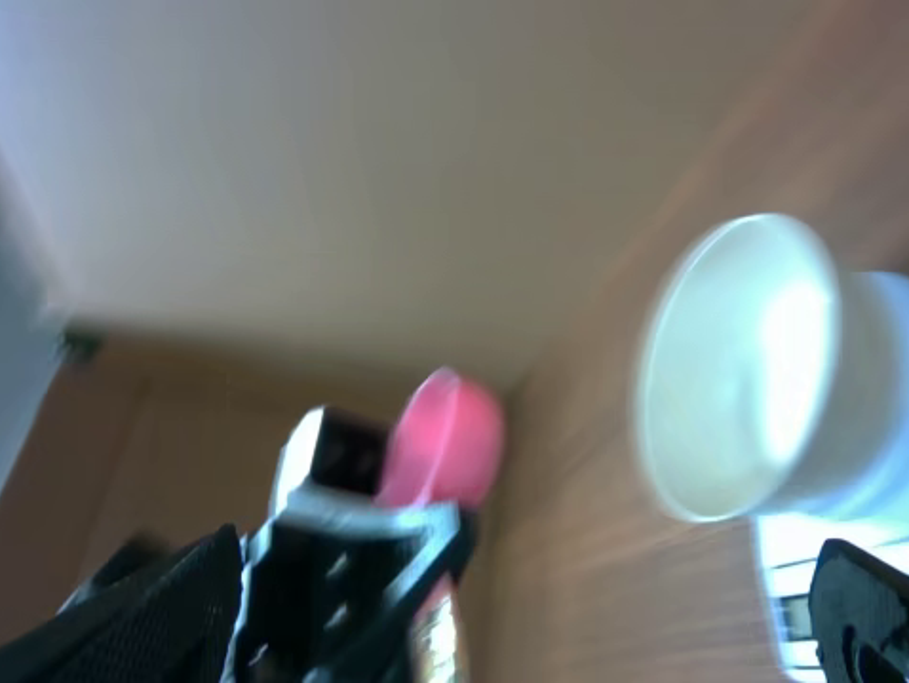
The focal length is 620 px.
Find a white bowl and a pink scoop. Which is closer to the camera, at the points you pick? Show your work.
White bowl: pixel (769, 360), depth ≈ 38.4 cm
Pink scoop: pixel (444, 451), depth ≈ 26.8 cm
Compare the depths: 26.8 < 38.4
Closer: pink scoop
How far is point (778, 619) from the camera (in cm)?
36.2
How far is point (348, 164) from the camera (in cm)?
68.8
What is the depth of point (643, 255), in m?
0.715
